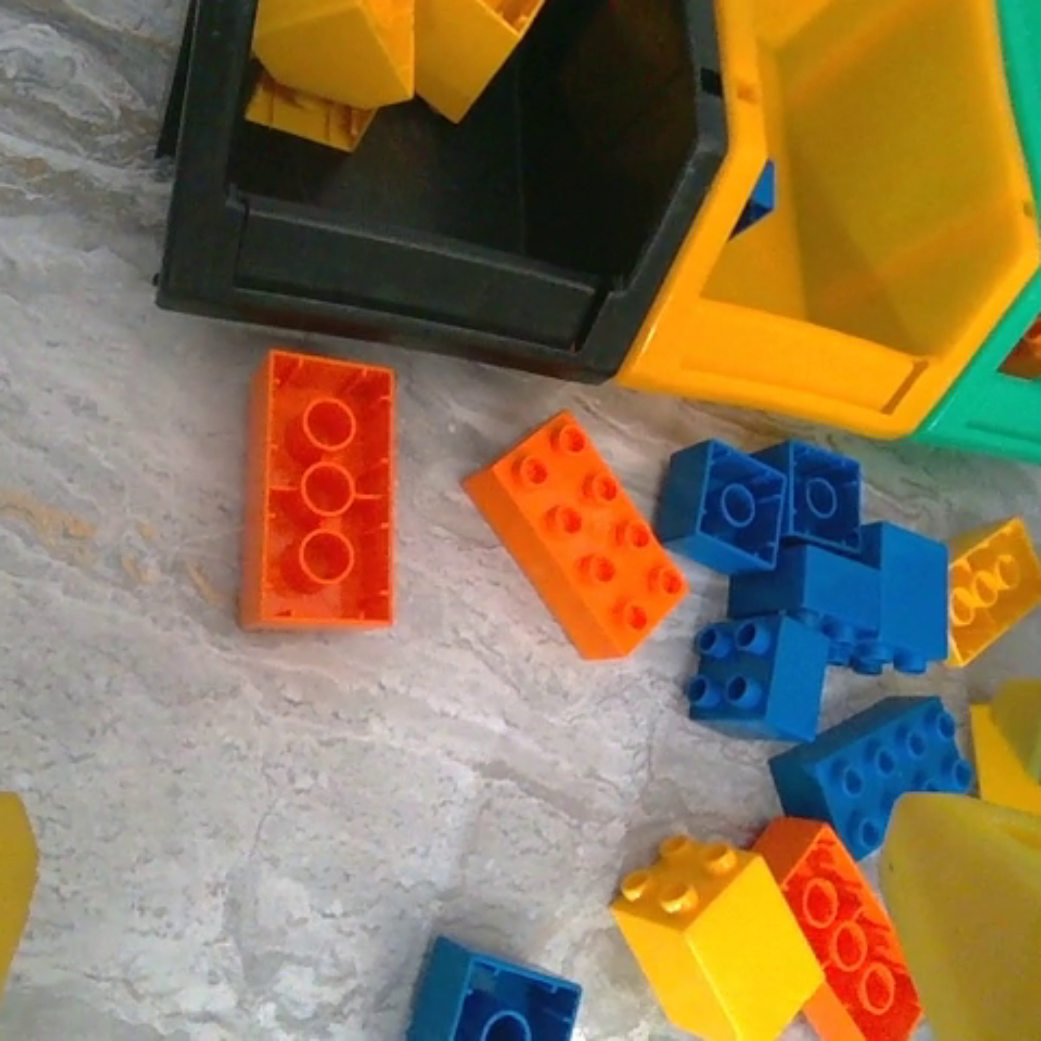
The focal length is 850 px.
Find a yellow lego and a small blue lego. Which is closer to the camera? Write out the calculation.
Yellow lego: pixel (710, 931), depth ≈ 20.9 cm
Small blue lego: pixel (760, 682), depth ≈ 23.7 cm
Depths: 20.9 < 23.7
Closer: yellow lego
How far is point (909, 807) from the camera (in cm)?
8.8
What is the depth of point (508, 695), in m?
0.234
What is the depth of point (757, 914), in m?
0.216
